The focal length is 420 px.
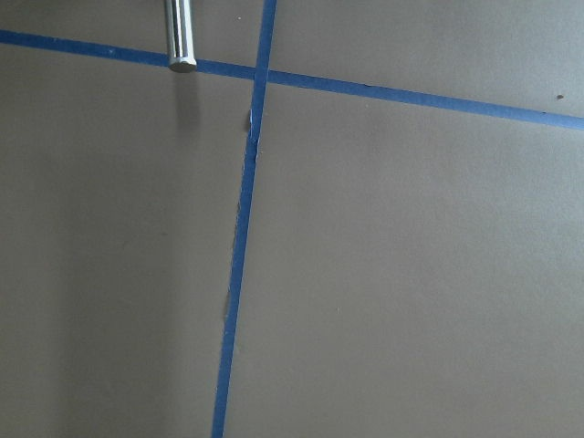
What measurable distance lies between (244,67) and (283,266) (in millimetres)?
167

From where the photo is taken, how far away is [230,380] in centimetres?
35.7

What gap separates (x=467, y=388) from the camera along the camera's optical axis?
0.377 m

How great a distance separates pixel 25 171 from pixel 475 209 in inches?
14.65

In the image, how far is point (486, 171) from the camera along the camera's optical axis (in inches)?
14.38

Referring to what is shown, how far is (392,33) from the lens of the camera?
35.0cm

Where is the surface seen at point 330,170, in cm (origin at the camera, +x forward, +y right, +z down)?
(35.3, 3.1, -4.0)

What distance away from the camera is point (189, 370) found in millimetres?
353

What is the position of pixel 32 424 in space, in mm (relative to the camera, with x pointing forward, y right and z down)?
(344, -214, 170)

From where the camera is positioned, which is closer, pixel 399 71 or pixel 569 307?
pixel 399 71

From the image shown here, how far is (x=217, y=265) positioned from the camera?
0.350m

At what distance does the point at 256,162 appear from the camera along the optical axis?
347mm

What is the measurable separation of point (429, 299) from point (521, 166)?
0.141 meters

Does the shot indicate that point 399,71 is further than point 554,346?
No

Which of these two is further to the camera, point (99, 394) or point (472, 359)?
point (472, 359)

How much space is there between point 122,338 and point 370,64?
30.5 cm

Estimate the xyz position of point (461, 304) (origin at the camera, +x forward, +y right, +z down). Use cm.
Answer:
(37.1, 14.8, 7.6)

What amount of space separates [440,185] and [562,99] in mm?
133

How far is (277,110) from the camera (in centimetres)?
34.5

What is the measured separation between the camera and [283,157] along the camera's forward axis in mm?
348

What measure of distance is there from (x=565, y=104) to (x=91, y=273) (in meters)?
0.427
